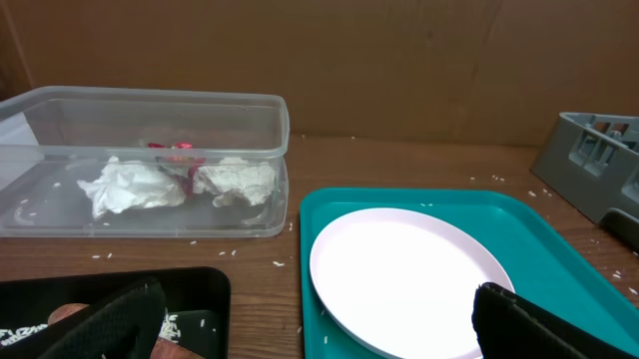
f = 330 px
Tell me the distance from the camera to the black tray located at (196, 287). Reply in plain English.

From the lens, the black tray located at (196, 287) is about 25.9 centimetres away.

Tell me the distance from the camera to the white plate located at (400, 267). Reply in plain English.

From the lens, the white plate located at (400, 267) is about 32.7 centimetres away.

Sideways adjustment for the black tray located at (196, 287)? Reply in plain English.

The arm's lateral step to align the jaws with the black tray located at (196, 287) is 9.9 centimetres to the left.

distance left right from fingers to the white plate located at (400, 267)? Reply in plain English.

Relative to the jaws, the side-to-side position of the white plate located at (400, 267) is 8.1 centimetres to the right.

